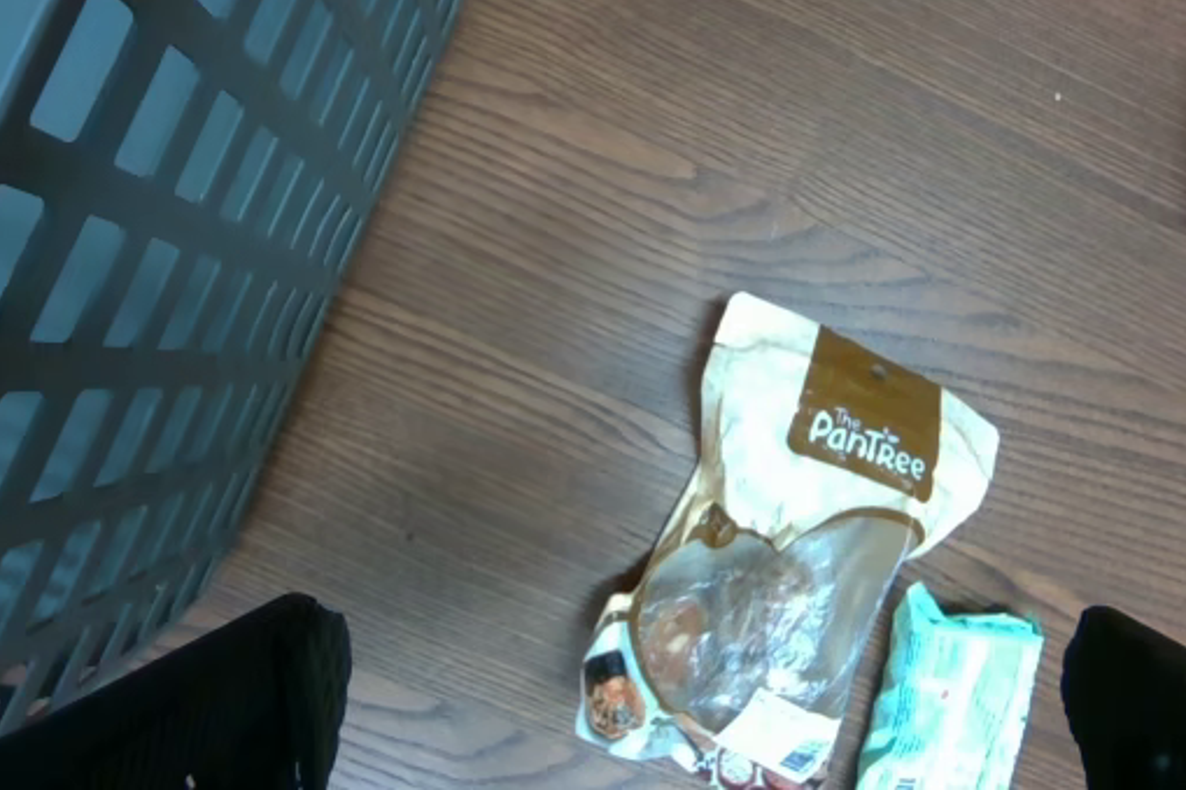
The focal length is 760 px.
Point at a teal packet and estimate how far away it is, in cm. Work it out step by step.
Pixel: (947, 728)
Endpoints: (885, 685), (1025, 719)
Span in pixels = sqrt((1025 - 885)**2 + (719 - 685)**2) = 144 px
Actual span ~ 7.1 cm
Depth = focal length * actual span / span in pixels = 760 * 7.1 / 144 = 37.5 cm
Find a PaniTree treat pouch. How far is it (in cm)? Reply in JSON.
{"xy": [844, 467], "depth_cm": 33.2}
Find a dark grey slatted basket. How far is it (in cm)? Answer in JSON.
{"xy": [187, 87], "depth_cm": 16.4}
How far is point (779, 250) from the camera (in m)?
0.381
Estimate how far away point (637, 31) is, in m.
0.376
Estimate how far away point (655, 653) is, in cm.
33.0
